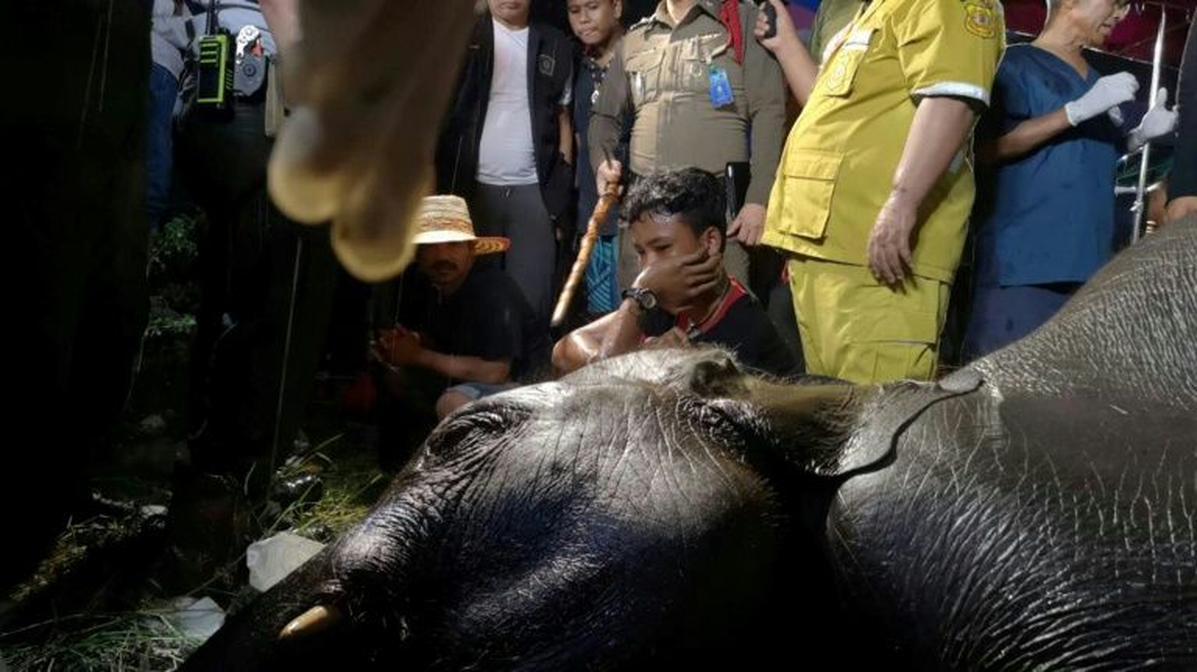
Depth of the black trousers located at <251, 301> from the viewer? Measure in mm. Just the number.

4742

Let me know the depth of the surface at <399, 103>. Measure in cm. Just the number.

426.9

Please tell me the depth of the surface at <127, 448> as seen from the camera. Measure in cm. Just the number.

508.0

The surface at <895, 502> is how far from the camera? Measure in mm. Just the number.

4605

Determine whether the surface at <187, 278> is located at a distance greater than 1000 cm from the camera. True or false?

false

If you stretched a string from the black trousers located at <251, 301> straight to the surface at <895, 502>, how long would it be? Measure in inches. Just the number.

72.1

